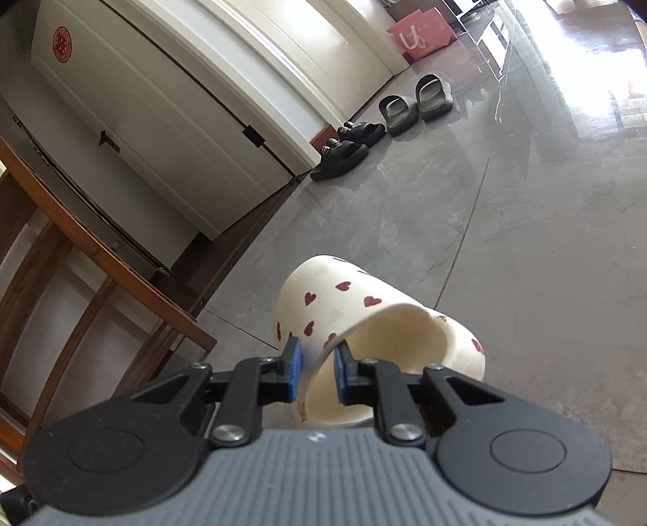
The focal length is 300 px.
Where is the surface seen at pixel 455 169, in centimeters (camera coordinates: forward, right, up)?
(43.7, 21.9, 16.7)

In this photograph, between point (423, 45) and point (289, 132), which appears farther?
point (423, 45)

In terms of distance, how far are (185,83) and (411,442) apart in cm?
136.0

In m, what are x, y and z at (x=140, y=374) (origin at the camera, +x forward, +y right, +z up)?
(0.571, -0.412, -0.235)

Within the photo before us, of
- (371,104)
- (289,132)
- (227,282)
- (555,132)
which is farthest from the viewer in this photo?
(371,104)

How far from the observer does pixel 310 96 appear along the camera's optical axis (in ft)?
3.643

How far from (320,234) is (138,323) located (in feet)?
2.036

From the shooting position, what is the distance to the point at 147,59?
34.99 inches

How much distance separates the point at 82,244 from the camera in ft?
1.539

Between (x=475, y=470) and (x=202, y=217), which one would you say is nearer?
(x=475, y=470)

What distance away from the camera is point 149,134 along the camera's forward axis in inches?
47.61

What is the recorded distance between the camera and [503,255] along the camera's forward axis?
273mm

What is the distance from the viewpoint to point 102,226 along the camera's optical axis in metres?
1.468

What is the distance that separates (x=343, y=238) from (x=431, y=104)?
17.48 inches

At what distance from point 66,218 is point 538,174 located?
811 millimetres

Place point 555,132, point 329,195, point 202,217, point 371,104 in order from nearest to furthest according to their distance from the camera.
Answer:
point 555,132, point 329,195, point 371,104, point 202,217

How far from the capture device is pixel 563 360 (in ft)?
0.545

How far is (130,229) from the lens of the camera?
155.8 cm

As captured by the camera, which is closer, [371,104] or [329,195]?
[329,195]

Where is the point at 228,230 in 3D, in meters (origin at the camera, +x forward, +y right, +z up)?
(1.539, -0.492, 0.220)

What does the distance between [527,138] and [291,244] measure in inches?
21.66

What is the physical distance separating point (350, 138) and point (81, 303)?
3.108 feet

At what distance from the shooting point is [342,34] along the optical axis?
133.9 centimetres
